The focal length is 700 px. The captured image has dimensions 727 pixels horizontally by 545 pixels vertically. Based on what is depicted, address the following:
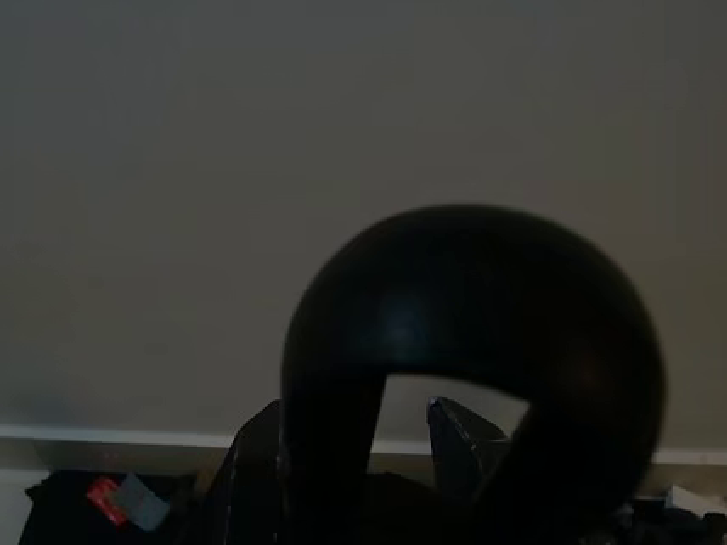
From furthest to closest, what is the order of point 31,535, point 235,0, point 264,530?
point 31,535 → point 235,0 → point 264,530

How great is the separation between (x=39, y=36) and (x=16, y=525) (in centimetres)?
58.1

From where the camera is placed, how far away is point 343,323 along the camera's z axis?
80 mm

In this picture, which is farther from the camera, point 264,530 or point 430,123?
point 430,123

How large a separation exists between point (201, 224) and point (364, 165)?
139mm

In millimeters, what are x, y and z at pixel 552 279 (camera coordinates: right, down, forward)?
(20, 1, 76)

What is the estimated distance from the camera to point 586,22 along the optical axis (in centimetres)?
42.3

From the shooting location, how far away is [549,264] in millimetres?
77

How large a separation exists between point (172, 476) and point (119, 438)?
0.08 metres

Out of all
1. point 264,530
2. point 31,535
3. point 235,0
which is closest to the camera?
point 264,530

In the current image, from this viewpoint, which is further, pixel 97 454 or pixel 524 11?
pixel 97 454

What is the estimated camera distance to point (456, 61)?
44.0 cm

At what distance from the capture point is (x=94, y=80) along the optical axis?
1.479 ft

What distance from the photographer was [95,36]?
0.43 metres

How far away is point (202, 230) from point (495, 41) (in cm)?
25.4

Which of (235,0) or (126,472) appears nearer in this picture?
(235,0)

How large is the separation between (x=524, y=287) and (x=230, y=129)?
0.43 meters

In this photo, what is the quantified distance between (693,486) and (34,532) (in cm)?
75.6

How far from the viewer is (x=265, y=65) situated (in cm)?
44.2

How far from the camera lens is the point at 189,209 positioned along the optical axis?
0.53 meters

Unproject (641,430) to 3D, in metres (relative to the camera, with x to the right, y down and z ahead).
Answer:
(0.033, 0.019, 0.084)

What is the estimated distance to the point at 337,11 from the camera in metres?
0.42

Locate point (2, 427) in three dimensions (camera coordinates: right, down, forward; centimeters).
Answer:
(-41.3, 17.7, 75.3)
